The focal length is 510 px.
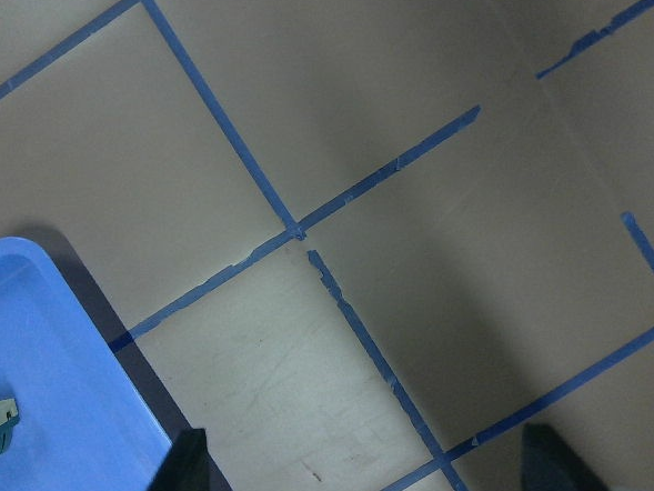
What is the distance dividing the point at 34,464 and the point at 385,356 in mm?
331

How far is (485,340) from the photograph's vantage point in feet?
1.441

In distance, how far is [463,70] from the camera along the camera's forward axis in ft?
1.399

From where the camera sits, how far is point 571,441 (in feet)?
1.450

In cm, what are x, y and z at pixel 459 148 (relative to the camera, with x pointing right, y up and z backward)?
(11.0, 8.1, -43.0)

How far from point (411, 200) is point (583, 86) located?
167 millimetres

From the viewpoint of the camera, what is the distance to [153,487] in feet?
0.373

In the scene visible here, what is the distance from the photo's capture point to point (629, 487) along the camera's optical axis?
44.3 centimetres

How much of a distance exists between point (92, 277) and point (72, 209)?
2.41 inches

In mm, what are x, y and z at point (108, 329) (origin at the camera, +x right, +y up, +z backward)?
(-192, -74, -450)

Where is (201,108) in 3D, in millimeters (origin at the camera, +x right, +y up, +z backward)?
(-106, 116, -436)

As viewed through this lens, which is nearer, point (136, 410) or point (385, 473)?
point (136, 410)

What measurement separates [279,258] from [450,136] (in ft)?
0.577

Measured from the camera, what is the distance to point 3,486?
18.10 inches

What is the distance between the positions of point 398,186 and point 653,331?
0.811 ft

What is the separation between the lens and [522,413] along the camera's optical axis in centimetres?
44.2

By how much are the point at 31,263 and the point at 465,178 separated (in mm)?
375

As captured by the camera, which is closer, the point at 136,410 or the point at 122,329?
the point at 136,410

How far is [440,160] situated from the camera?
0.431m

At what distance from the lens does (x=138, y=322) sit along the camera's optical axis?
449 millimetres
